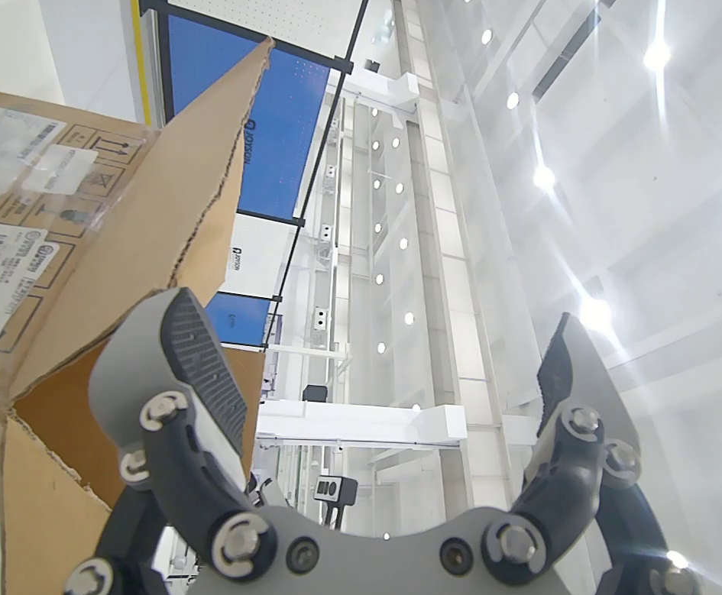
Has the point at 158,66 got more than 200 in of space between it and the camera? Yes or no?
no
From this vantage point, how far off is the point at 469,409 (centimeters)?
roughly 571.1 cm
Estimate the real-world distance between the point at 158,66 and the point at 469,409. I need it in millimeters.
roughly 5584 mm
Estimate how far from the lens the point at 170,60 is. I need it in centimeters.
roughly 219.5 cm
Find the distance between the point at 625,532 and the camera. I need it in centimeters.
roughly 6.8 cm
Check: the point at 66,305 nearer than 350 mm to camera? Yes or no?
yes
